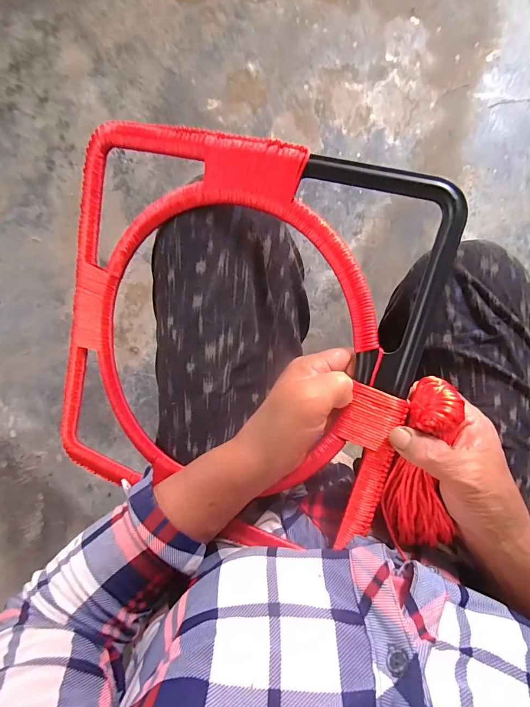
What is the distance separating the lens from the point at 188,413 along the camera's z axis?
0.322 metres

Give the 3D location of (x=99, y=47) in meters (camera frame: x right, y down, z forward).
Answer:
(-0.351, -0.651, 0.817)

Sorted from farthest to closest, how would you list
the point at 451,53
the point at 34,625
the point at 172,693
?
the point at 451,53, the point at 34,625, the point at 172,693

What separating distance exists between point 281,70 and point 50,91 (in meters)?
0.498

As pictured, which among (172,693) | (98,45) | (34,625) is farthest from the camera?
(98,45)

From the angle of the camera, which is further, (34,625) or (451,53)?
(451,53)

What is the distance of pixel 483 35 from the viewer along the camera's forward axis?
72.5cm

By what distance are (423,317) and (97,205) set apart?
309mm

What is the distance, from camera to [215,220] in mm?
308

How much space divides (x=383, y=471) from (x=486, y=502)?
73 mm

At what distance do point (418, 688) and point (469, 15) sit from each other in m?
1.074

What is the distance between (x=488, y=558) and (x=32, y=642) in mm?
331

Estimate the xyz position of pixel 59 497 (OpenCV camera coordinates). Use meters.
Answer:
(-0.458, 0.326, 0.790)

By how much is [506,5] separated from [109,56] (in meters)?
0.820

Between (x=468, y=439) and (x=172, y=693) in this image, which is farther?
(x=468, y=439)

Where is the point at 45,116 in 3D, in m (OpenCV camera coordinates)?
(-0.466, -0.504, 0.814)

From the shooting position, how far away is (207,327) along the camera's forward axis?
0.309 m

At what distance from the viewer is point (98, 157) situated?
1.106 feet

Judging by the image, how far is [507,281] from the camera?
0.323 meters

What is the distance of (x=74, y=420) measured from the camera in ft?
1.284

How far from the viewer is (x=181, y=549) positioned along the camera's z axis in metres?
0.266

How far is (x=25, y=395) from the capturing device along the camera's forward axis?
785 millimetres

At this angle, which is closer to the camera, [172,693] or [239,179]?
[172,693]
